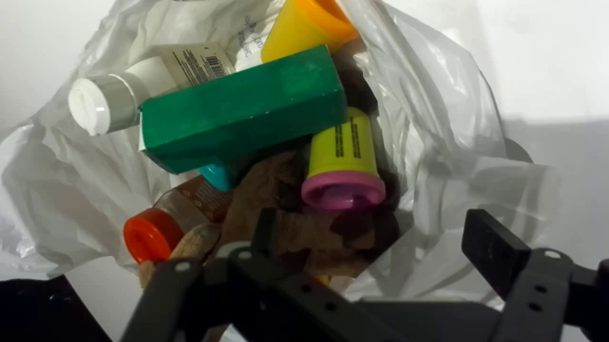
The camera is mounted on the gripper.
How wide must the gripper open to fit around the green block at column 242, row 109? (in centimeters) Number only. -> 4.6
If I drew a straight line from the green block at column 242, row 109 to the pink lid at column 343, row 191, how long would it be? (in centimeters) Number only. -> 7.8
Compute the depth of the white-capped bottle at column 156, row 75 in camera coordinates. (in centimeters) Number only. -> 21.1
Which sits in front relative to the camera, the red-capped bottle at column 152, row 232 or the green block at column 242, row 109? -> green block
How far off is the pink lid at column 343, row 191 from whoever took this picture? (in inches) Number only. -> 8.4
